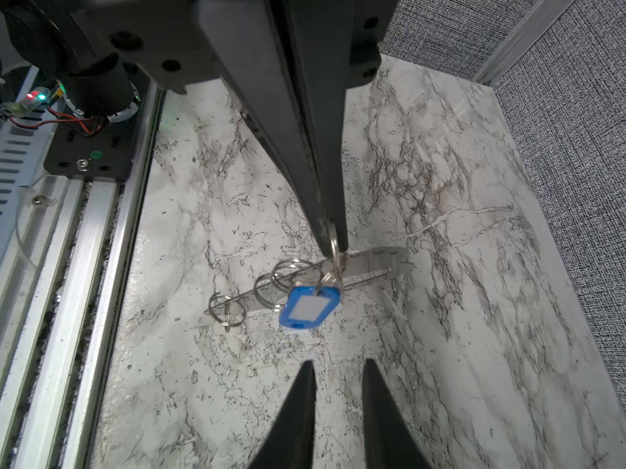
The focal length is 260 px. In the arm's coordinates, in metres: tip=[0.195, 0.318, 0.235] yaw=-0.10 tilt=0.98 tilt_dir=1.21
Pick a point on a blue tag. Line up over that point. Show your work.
Blue tag: pixel (306, 310)
Where the gripper would land: (265, 369)
Offset right in the picture ≈ -0.007 m (measured in the arm's xy plane; from this camera angle, the point appears right of the landing spot)
Offset up in the picture ≈ 0.025 m
Picture right, in the arm's axes = (cos(yaw), sin(yaw)) = (cos(-0.10), sin(-0.10)) = (0.995, -0.100)
Picture up, in the arm's axes = (-sin(yaw), cos(yaw)) = (0.100, 0.995)
Move = offset right · picture right + offset up · picture up = -0.007 · (0.995, -0.100) + 0.025 · (0.100, 0.995) = (-0.004, 0.026) m
Goal = tip + move = (0.195, 0.318) + (-0.004, 0.026) = (0.191, 0.344) m
Length of the move = √((-0.004)² + 0.026²) = 0.026 m
Already lined up (within 0.02 m)? 0.026 ≥ 0.02, so no
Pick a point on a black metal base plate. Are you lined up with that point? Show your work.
Black metal base plate: pixel (108, 149)
Where the gripper would land: (265, 369)
Offset right in the picture ≈ -0.200 m
Offset up in the picture ≈ 0.214 m
Picture right, in the arm's axes = (cos(yaw), sin(yaw)) = (cos(-0.10), sin(-0.10)) = (0.995, -0.100)
Picture up, in the arm's axes = (-sin(yaw), cos(yaw)) = (0.100, 0.995)
Move = offset right · picture right + offset up · picture up = -0.200 · (0.995, -0.100) + 0.214 · (0.100, 0.995) = (-0.178, 0.233) m
Goal = tip + move = (0.195, 0.318) + (-0.178, 0.233) = (0.017, 0.551) m
Length of the move = √((-0.178)² + 0.233²) = 0.293 m
Lined up (within 0.02 m)? 0.293 ≥ 0.02, so no
